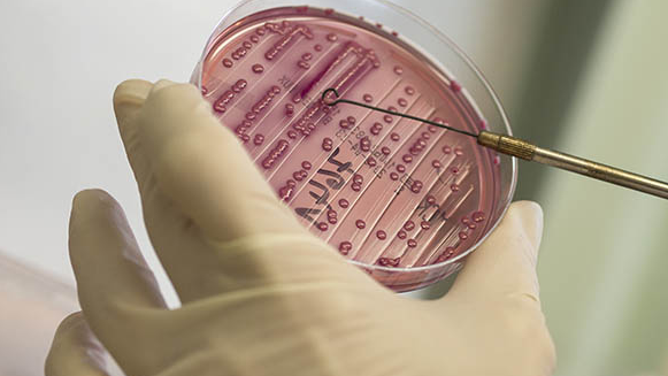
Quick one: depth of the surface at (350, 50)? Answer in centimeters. 38.8 centimeters
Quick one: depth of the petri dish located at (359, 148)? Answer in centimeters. 37.2 centimeters
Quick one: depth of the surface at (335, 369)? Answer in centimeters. 31.4 centimeters
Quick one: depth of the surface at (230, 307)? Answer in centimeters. 31.7 centimeters
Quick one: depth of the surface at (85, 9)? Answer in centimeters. 52.0 centimeters
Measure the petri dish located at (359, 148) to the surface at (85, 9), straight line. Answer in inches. 7.7 inches
